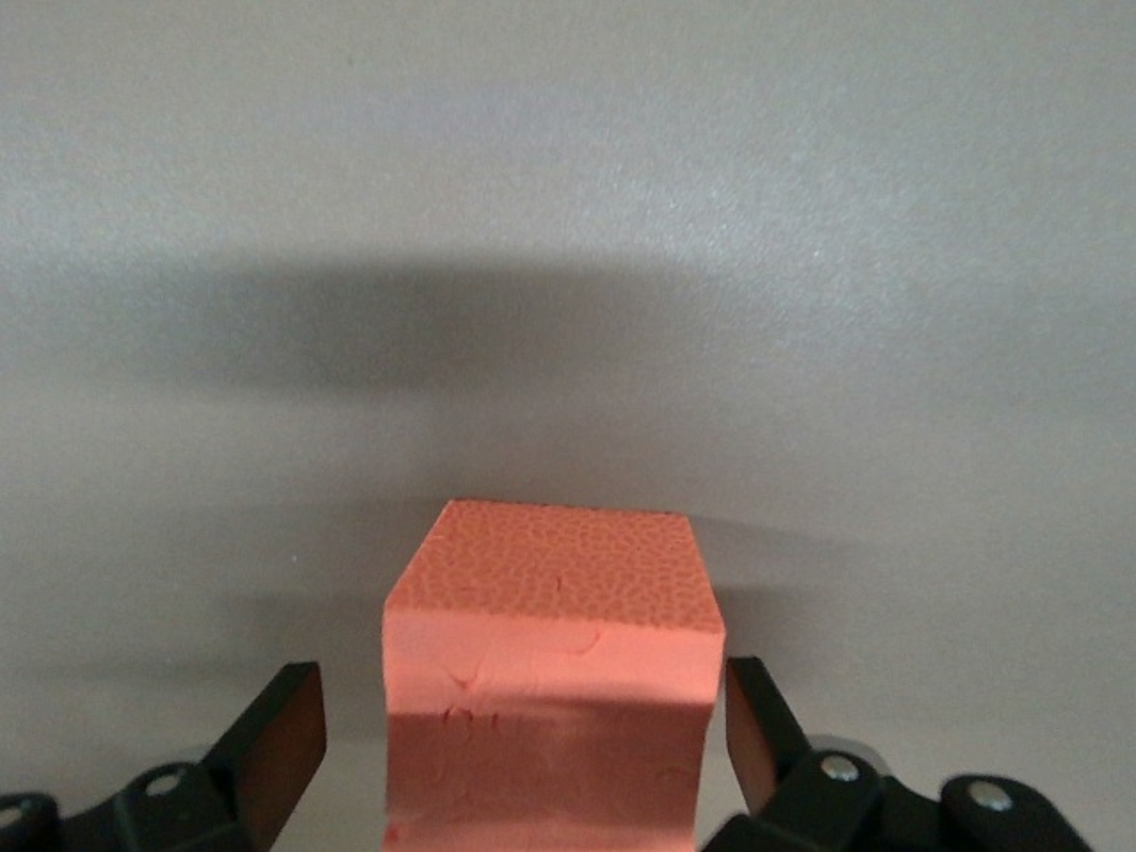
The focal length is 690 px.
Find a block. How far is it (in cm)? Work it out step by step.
Location: (554, 634)
Opposite edges: (384, 676), (719, 676)
Apparent span = 719 - 384 = 335 px
Physical span: about 5.9 cm
Depth = focal length * physical span / apparent span = 690 * 5.9 / 335 = 12.2 cm
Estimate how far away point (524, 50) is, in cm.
14.7
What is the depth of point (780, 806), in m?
0.099
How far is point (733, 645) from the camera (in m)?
0.176
